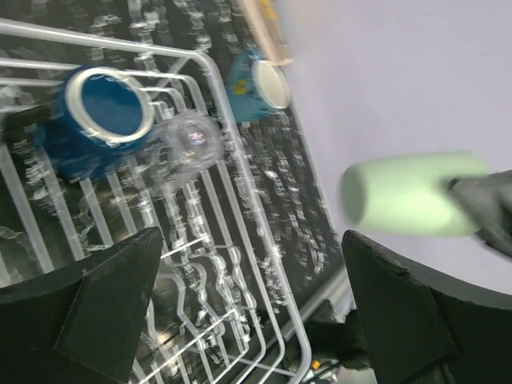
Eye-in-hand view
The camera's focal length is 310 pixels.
Is it true or false that the green tumbler lies on the side of the dark navy mug @ (102,122) opposite the left?
(1) false
(2) true
Answer: (2)
If you extend the line from the dark navy mug @ (102,122) through the green tumbler beyond the green tumbler, does it keep heading left or right horizontally?
(1) right
(2) left
Answer: (1)
